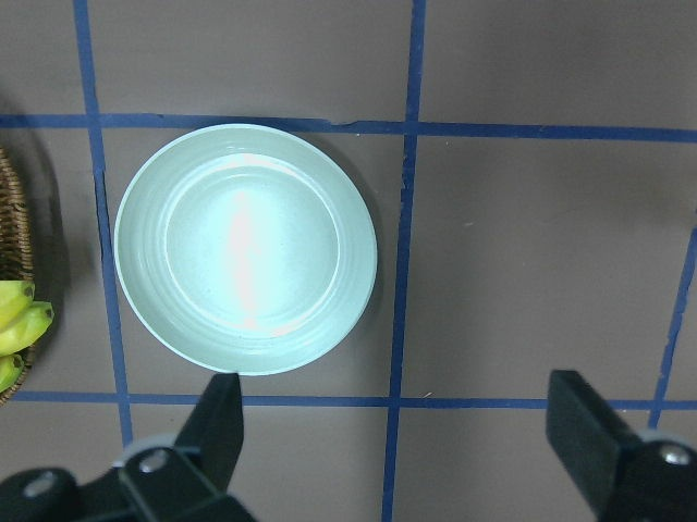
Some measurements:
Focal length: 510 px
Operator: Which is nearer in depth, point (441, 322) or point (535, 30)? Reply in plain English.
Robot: In the comparison between point (441, 322) and point (535, 30), the closer to the camera is point (535, 30).
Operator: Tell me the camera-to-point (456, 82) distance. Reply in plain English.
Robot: Along the camera's viewing axis, point (456, 82) is 37.9 cm out.
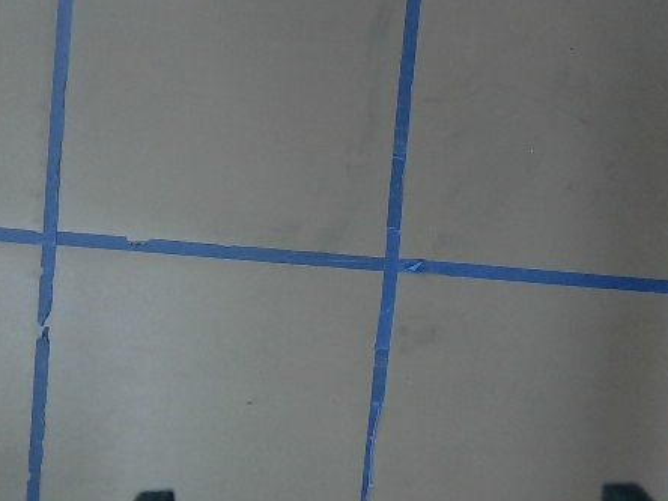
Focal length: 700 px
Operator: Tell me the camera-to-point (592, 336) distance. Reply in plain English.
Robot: Along the camera's viewing axis, point (592, 336) is 51.2 cm out.
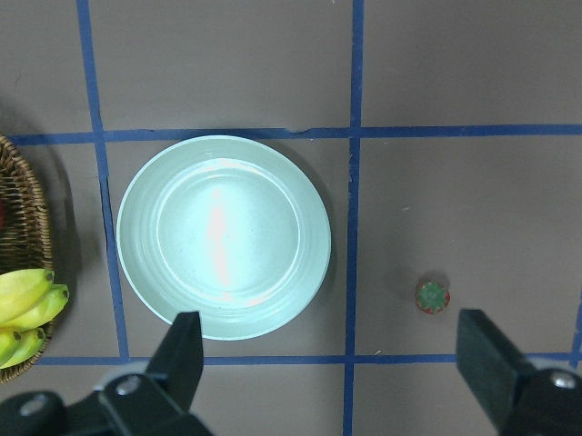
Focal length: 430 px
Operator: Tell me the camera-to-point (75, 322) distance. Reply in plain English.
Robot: Along the camera's viewing axis, point (75, 322) is 44.4 cm out.
